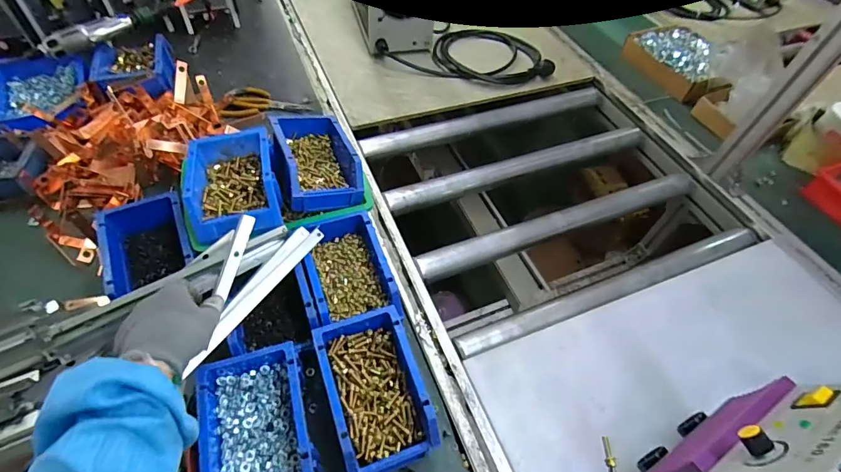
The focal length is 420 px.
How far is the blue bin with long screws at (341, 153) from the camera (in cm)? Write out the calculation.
Edge pixels: (317, 114), (316, 211)
Physical size ~ 14.2 cm
Size in pixels = sqrt((317 - 316)**2 + (211 - 114)**2) = 97 px
Distance from the camera = focal length * physical size / size in pixels = 420 * 14.2 / 97 = 61.5 cm
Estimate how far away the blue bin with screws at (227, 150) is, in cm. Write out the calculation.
Edge pixels: (233, 133), (255, 234)
Physical size ~ 14.0 cm
Size in pixels = sqrt((255 - 233)**2 + (234 - 133)**2) = 103 px
Distance from the camera = focal length * physical size / size in pixels = 420 * 14.0 / 103 = 57.1 cm
